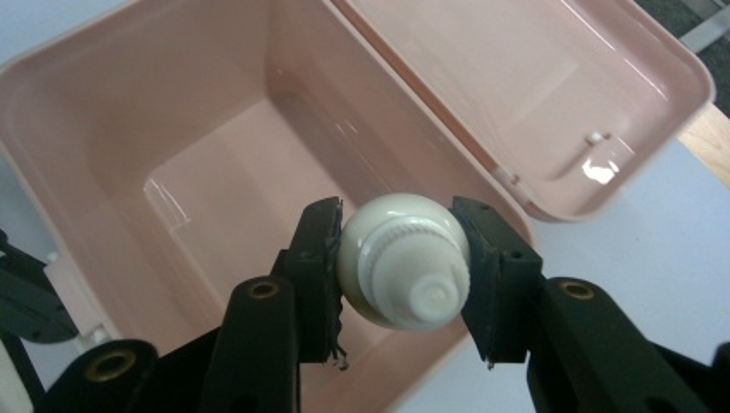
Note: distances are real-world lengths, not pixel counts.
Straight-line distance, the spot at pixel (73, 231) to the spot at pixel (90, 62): nine centimetres.
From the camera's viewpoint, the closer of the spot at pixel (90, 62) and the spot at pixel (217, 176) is the spot at pixel (90, 62).
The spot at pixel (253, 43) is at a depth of twenty-five centimetres.
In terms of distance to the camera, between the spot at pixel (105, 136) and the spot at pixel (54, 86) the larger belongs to the spot at pixel (105, 136).
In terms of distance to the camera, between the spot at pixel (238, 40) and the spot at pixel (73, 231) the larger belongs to the spot at pixel (238, 40).
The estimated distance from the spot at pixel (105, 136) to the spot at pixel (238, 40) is ten centimetres.
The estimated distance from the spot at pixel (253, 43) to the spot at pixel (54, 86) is eleven centimetres.
